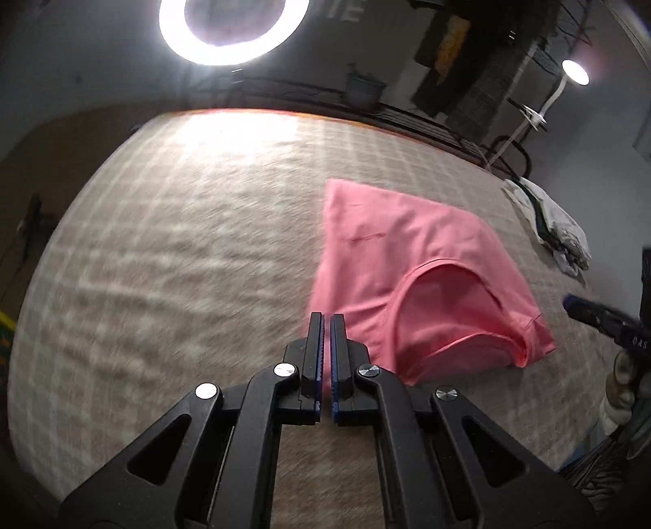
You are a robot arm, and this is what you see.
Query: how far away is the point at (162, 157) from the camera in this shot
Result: 29 centimeters
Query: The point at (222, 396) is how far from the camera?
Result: 6 centimeters
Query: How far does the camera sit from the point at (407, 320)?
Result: 16 centimeters
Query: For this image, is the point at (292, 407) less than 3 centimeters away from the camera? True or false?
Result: false
